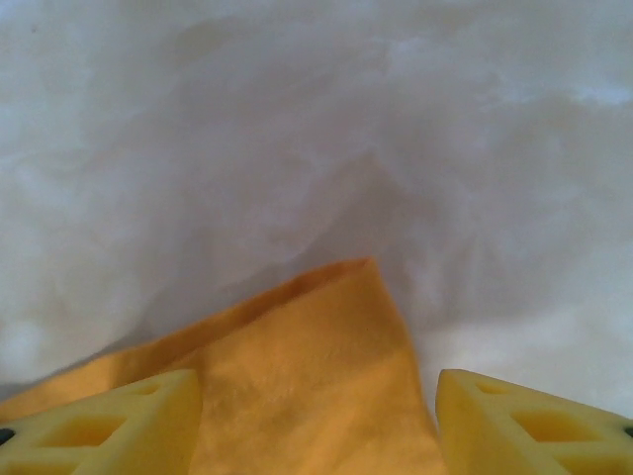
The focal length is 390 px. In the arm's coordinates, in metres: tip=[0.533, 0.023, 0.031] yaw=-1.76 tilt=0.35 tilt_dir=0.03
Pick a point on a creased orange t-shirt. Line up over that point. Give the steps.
Creased orange t-shirt: at (307, 368)
Where the gripper would land: (321, 374)
Offset right in the image ≈ -0.003 m
Offset up in the image ≈ 0.001 m
Image right, in the arm's axes = (cos(yaw), sin(yaw)) = (cos(-1.76), sin(-1.76)) = (-0.188, -0.982)
Image up, in the arm's axes = (-sin(yaw), cos(yaw)) = (0.982, -0.188)
Move = offset right * image right + offset up * image up = -0.003 * (-0.188, -0.982) + 0.001 * (0.982, -0.188) = (0.002, 0.003) m
Goal = tip + move = (0.533, 0.023) + (0.002, 0.003) = (0.535, 0.026) m
Length of the move = sqrt(0.002^2 + 0.003^2) = 0.004 m
Lined up to begin with (within 0.02 m)? 0.004 < 0.02, so yes
